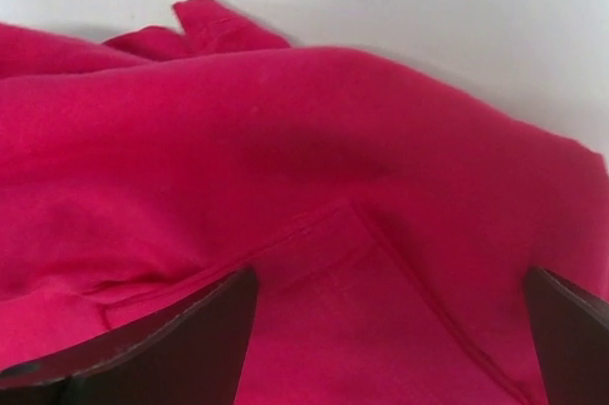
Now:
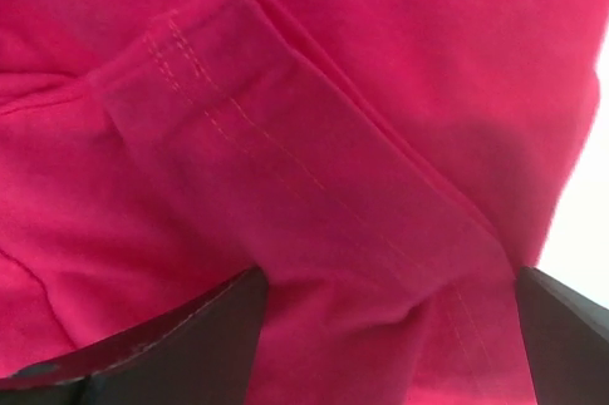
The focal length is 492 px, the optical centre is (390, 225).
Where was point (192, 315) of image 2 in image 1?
on the gripper
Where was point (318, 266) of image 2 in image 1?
out of view
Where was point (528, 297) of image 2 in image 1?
on the gripper
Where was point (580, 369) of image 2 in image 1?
on the gripper
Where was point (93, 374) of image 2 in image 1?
on the gripper
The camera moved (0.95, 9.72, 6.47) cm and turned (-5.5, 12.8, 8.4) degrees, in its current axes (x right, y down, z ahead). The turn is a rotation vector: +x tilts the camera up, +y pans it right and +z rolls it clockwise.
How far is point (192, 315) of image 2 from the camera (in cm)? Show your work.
In image 1: it moves with the camera, so can't triangulate
Depth: about 10.5 cm
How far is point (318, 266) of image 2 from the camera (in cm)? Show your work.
In image 1: out of view, so can't triangulate
Depth: about 14.4 cm
